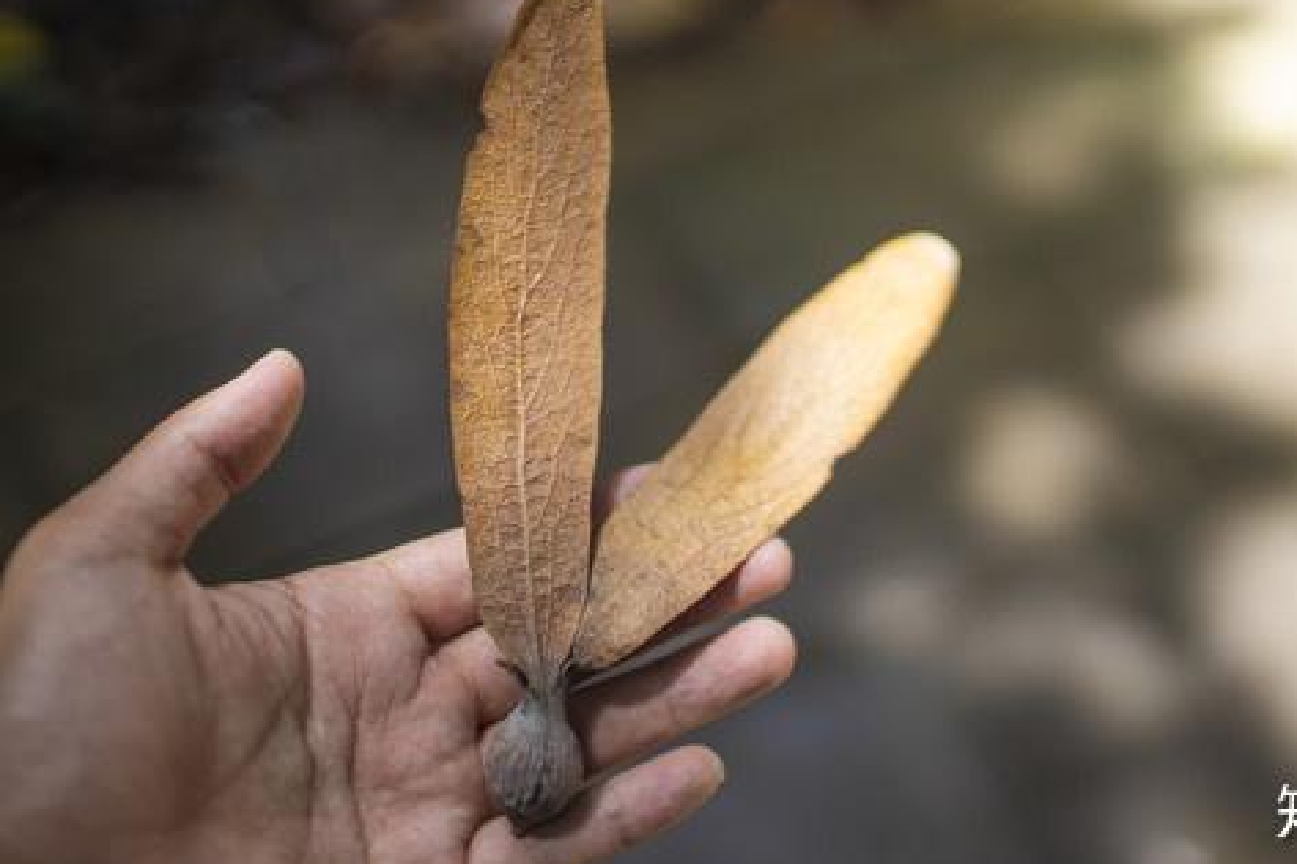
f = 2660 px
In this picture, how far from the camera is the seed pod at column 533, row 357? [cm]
Looks like 52.0 centimetres.
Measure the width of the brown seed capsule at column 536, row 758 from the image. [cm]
Roughly 1.8 centimetres.
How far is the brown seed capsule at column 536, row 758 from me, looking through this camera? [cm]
About 51.2 centimetres.
